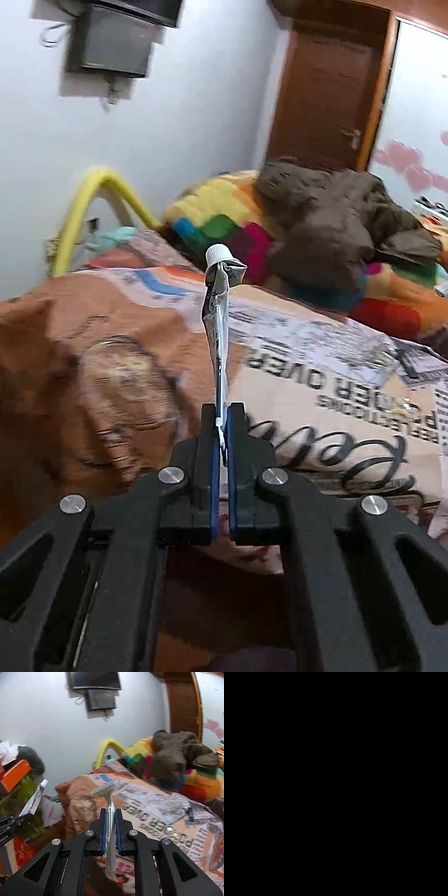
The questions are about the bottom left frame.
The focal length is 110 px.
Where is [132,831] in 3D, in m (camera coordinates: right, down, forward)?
(0.016, 0.037, 0.076)

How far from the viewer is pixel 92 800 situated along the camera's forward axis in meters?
0.498

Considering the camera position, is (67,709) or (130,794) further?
(67,709)

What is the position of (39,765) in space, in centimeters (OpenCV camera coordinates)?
(-68.9, -18.2, 83.8)

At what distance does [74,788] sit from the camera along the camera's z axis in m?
0.537

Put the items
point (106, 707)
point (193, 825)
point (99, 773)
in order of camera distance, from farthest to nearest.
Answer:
point (106, 707)
point (99, 773)
point (193, 825)

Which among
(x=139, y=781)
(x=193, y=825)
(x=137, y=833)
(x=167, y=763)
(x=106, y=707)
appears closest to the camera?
(x=137, y=833)

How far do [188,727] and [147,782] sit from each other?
2.557 meters

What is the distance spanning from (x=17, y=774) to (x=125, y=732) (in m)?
1.539

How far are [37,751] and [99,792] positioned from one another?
1150mm

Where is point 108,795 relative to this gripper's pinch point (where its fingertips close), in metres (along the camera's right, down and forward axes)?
(-0.001, -0.024, 0.005)

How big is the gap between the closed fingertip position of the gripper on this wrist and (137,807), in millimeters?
336

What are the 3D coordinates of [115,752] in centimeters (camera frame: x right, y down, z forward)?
(5.6, -48.7, 158.8)

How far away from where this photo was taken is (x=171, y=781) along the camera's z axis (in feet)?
1.560

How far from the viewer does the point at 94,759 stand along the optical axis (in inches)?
55.43

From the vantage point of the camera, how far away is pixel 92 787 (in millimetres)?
557

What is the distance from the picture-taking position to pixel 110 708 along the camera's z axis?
114.4cm

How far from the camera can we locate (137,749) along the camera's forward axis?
0.846 meters

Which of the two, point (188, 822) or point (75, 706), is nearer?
point (188, 822)

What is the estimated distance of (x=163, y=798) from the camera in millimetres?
448

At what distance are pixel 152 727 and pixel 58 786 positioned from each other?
7.212 feet

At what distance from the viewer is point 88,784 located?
572 millimetres

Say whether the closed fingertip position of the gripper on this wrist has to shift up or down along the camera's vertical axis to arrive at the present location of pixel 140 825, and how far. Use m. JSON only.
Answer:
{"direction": "down", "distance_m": 0.114}

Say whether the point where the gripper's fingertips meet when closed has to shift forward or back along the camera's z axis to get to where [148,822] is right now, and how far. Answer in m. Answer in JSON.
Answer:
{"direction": "forward", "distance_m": 0.238}

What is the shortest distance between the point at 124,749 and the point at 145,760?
913 mm

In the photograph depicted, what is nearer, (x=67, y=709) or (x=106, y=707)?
(x=67, y=709)

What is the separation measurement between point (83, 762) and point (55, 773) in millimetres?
390
